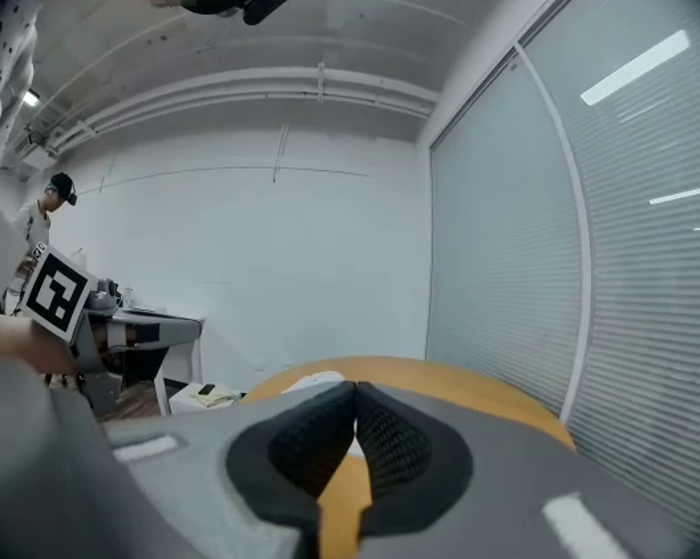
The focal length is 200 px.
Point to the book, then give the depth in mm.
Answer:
(314, 379), 616 mm

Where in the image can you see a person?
(55, 198)

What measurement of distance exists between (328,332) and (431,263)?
3.329 ft

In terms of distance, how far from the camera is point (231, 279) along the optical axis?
1.613m

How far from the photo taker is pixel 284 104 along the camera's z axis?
5.620 ft

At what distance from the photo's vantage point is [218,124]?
1.623 metres

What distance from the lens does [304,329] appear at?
1661 mm

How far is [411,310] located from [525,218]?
120.9 centimetres

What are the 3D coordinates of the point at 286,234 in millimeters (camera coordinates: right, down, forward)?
(-548, -389, 1673)

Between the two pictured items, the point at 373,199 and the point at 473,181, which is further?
the point at 373,199

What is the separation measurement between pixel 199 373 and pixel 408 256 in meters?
2.217

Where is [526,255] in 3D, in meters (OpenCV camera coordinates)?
(0.742, -0.106, 0.676)

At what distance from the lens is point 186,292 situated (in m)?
1.558

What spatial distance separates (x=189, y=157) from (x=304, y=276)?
1.783 m

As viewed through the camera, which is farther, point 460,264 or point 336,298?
point 336,298

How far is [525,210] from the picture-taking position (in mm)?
678

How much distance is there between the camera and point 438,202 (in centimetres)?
141.9

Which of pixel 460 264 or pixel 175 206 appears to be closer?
pixel 460 264

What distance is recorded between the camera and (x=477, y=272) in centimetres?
98.6
